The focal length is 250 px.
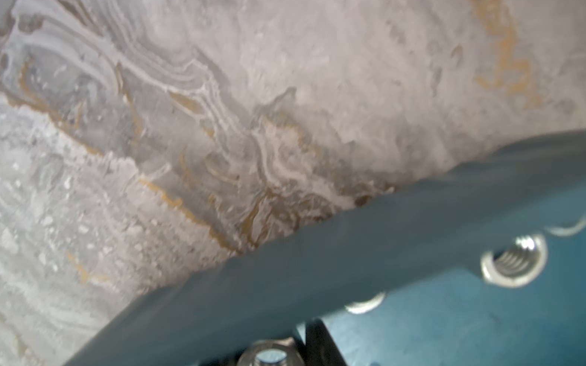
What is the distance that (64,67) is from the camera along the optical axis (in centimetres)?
9.0

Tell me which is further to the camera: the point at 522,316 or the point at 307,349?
the point at 522,316

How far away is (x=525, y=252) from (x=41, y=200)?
0.651 ft

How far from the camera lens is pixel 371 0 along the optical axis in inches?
3.79

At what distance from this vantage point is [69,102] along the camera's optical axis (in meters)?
0.092

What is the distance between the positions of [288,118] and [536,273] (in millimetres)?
113

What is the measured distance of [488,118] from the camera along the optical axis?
106 mm

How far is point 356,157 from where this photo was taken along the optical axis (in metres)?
0.105

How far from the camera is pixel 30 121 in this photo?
9.2 cm

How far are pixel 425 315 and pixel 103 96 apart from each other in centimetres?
15.9

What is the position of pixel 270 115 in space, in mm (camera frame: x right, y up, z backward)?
(-9, 25, -99)

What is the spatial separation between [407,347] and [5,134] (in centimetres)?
19.1

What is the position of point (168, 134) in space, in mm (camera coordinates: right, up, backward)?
(-51, 18, -97)

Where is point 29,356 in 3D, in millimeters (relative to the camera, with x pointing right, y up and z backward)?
(-125, -78, -106)

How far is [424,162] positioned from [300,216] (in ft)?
0.178

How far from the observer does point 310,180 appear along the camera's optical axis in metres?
0.104

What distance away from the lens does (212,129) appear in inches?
3.87

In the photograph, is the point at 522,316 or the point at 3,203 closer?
the point at 3,203

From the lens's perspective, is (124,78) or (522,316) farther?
(522,316)

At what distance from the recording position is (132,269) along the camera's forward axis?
104 mm

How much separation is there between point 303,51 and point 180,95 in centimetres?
5.0
